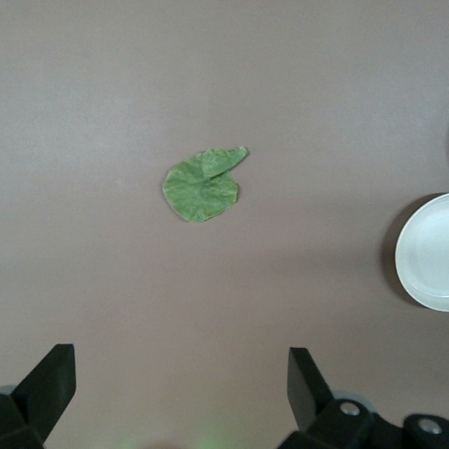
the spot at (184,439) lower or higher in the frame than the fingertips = lower
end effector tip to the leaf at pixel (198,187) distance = 0.441 m
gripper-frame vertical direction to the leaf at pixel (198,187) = up
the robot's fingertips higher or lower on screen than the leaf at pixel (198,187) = lower
